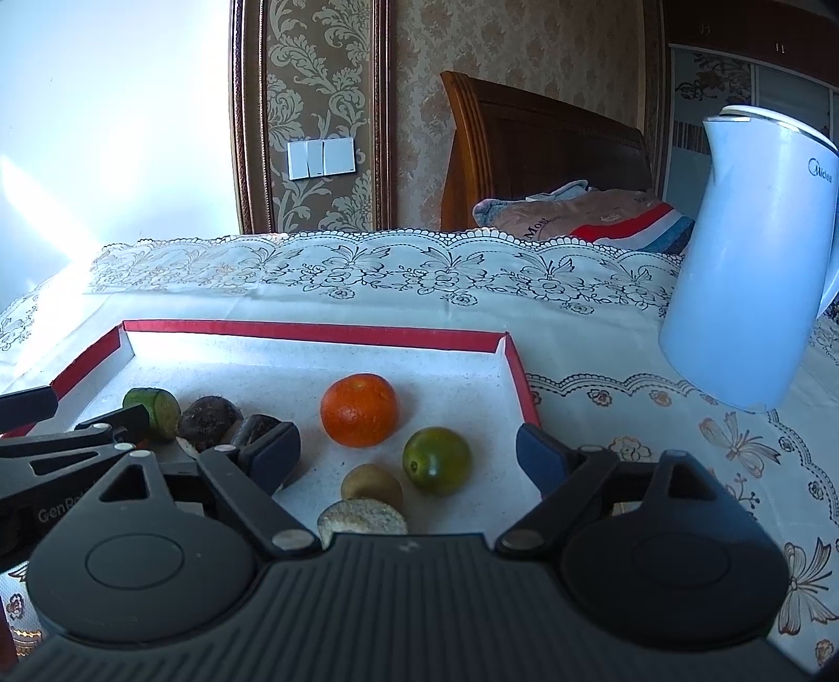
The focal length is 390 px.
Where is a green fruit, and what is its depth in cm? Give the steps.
Pixel: (438, 455)
Edges: (402, 461), (471, 461)
Size in the image = 471 - 402 = 69 px
Physical size ~ 3.3 cm
Depth = focal length * physical size / size in the image = 390 * 3.3 / 69 = 18.7 cm
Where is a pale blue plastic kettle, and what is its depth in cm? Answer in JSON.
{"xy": [727, 311], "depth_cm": 23.1}
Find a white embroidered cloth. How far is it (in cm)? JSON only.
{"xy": [581, 309], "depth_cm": 37.6}
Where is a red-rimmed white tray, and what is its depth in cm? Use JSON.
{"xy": [464, 382], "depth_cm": 26.9}
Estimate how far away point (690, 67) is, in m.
2.15
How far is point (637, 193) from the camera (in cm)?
162.4
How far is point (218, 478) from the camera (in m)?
0.07
